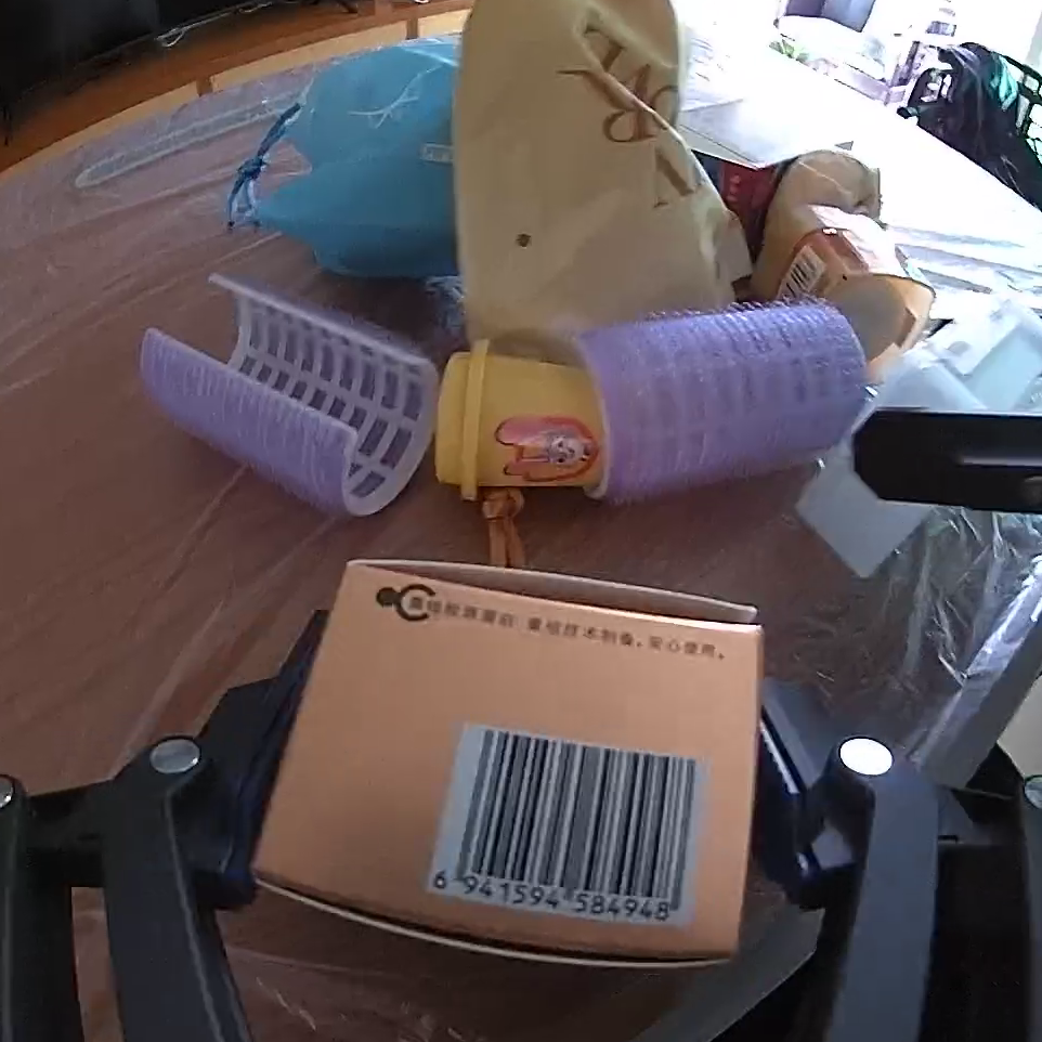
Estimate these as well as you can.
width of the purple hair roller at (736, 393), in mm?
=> 38 mm
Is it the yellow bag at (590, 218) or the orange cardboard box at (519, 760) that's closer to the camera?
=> The orange cardboard box
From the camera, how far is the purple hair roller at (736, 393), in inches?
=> 5.4 in
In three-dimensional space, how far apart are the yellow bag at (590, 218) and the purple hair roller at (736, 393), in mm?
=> 50 mm
